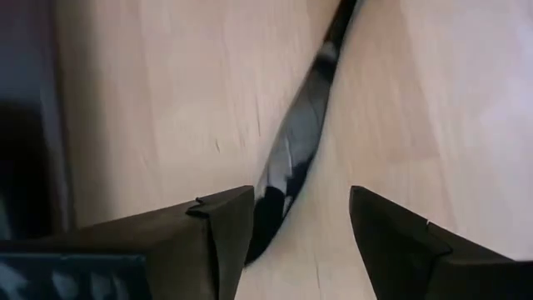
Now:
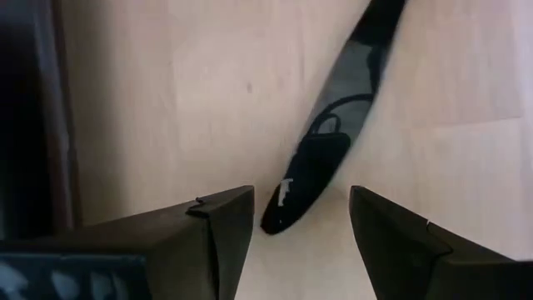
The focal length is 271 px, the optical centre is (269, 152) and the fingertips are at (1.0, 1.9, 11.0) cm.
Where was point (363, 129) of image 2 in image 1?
[311, 171]
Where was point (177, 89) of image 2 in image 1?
[159, 150]
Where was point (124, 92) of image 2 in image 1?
[115, 156]
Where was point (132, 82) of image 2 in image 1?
[121, 147]
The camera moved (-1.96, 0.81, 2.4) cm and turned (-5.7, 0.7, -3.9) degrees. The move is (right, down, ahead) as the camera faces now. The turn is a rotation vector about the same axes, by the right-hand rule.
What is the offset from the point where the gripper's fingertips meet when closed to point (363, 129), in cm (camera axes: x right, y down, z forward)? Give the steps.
Same point in image 1: (311, 171)
Lens distortion: small
Without the rotation = (311, 171) rotated by (5.7, -0.7, 3.9) degrees = (307, 147)
Disparity in x = 307 - 363 = -56 px
Pixels from centre = 307 - 269 = 38 px
Depth = (focal length · move right - pixels from centre · move ahead) / disparity = (271 · (-1.96) - 38 · 2.4) / (-56) = (-531.16 - 91.2) / (-56) = -622.36 / (-56) = 11.1 cm
Right of the camera = (x - centre x) · depth / focal length = (363 - 269) · 11.1 / 271 = 3.9 cm
Down from the camera = (y - centre y) · depth / focal length = (129 - 152) · 11.1 / 271 = -0.9 cm
From the fingertips = (right, down, depth) - fingertips = (3.9, -0.9, 11.1) - (1.0, 1.9, 11.0) = (2.9, -2.8, 0.1) cm
Would the fingertips close on that exact spot? no
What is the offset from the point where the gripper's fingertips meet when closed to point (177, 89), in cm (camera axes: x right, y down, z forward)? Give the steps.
Same point in image 1: (159, 150)
Lens distortion: small
Without the rotation = (159, 150) rotated by (5.7, -0.7, 3.9) degrees = (156, 115)
Disparity in y = 115 - 89 = 26 px
Pixels from centre = 115 - 152 = -37 px
Depth = (focal length · move down - pixels from centre · move ahead) / disparity = (271 · 0.81 - (-37) · 2.4) / 26 = (219.51 - (-88.8)) / 26 = 308.31 / 26 = 11.9 cm
Right of the camera = (x - centre x) · depth / focal length = (177 - 269) · 11.9 / 271 = -4.0 cm
Down from the camera = (y - centre y) · depth / focal length = (89 - 152) · 11.9 / 271 = -2.8 cm
From the fingertips = (right, down, depth) - fingertips = (-4.0, -2.8, 11.9) - (1.0, 1.9, 11.0) = (-5.0, -4.7, 0.9) cm
Would the fingertips close on that exact spot? no
